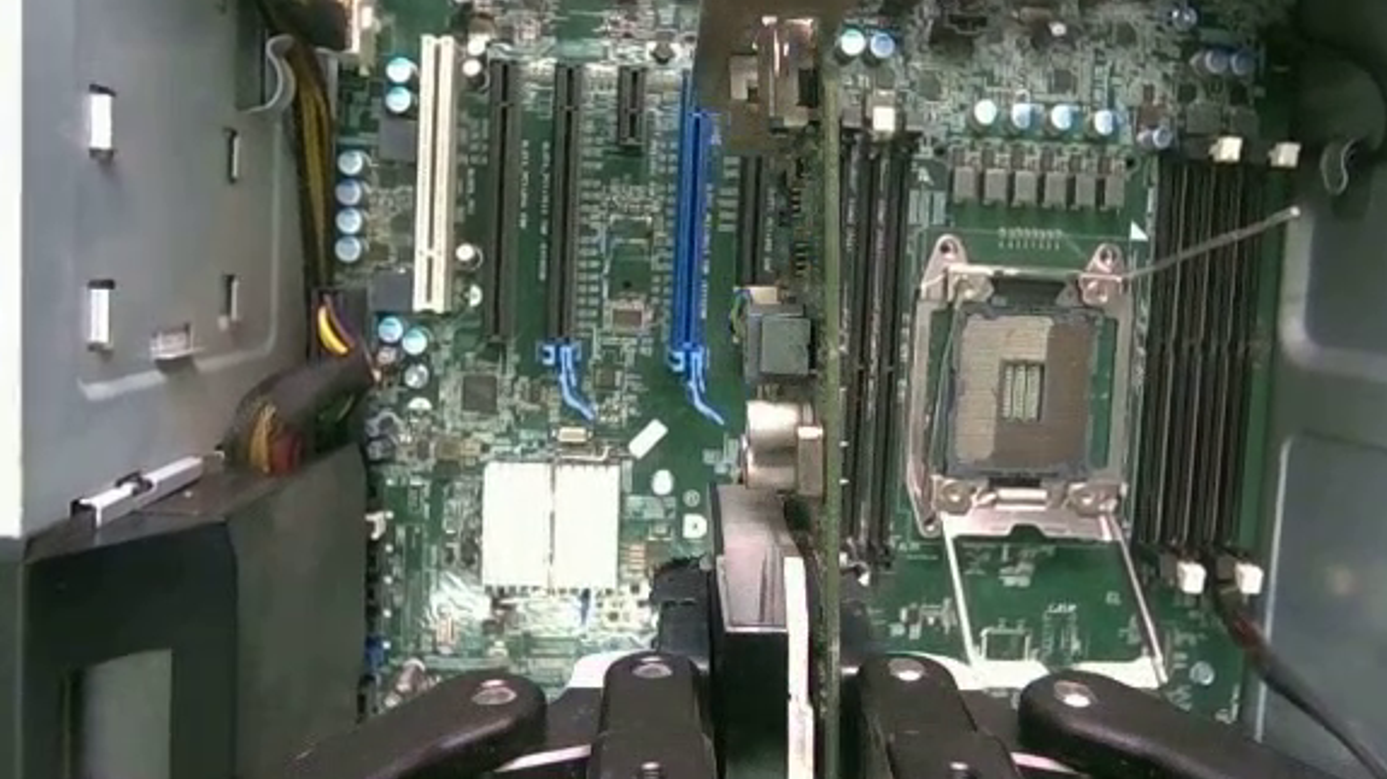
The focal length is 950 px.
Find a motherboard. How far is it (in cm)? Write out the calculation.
Location: (592, 273)
Edge pixels: (366, 306), (1271, 315)
Apparent span = sqrt((1271 - 366)^2 + (315 - 306)^2) = 905 px
Real span ≈ 30.8 cm
Distance = focal length * real span / apparent span = 950 * 30.8 / 905 = 32.3 cm
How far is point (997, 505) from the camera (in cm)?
32.0
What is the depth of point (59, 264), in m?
0.176
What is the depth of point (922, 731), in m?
0.093
